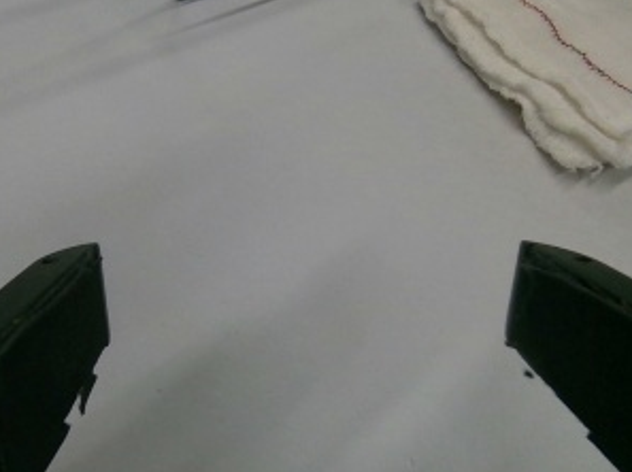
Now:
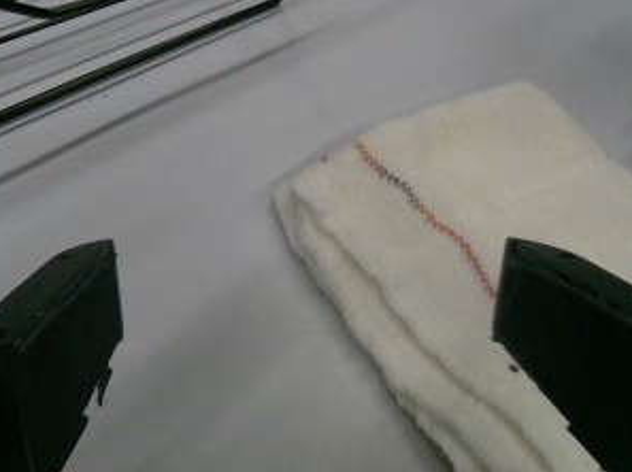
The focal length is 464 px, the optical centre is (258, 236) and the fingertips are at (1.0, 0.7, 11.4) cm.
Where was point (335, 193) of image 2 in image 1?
out of view
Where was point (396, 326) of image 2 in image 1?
[510, 64]
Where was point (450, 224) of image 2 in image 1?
[535, 3]
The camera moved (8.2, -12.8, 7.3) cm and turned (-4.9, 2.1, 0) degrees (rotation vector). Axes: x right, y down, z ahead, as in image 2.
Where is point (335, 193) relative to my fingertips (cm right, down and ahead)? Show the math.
Match in image 1: out of view, so can't triangulate
Estimated depth ≈ 15.8 cm
Right of the camera = (x - centre x) * depth / focal length = (335 - 258) * 15.8 / 464 = 2.6 cm
Down from the camera = (y - centre y) * depth / focal length = (193 - 236) * 15.8 / 464 = -1.5 cm
From the fingertips = (right, down, depth) - fingertips = (2.6, -1.5, 15.8) - (1.0, 0.7, 11.4) = (1.6, -2.2, 4.4) cm
Between the fingers? no
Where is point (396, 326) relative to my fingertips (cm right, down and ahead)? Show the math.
Match in image 1: (510, 64)
Lens distortion: small
Corrected for the turn = (510, 64) rotated by (4.9, -2.1, 0) degrees = (497, 21)
Disparity in y = 21 - 326 = -305 px
Pixels from centre = 21 - 236 = -215 px
Depth = (focal length * move down - pixels from centre * move ahead) / disparity = (464 * (-12.8) - (-215) * 7.3) / (-305) = (-5939.2 - (-1569.5)) / (-305) = -4369.7 / (-305) = 14.3 cm
Right of the camera = (x - centre x) * depth / focal length = (396 - 258) * 14.3 / 464 = 4.3 cm
Down from the camera = (y - centre y) * depth / focal length = (326 - 236) * 14.3 / 464 = 2.8 cm
From the fingertips = (right, down, depth) - fingertips = (4.3, 2.8, 14.3) - (1.0, 0.7, 11.4) = (3.3, 2.1, 2.9) cm
Between the fingers? no
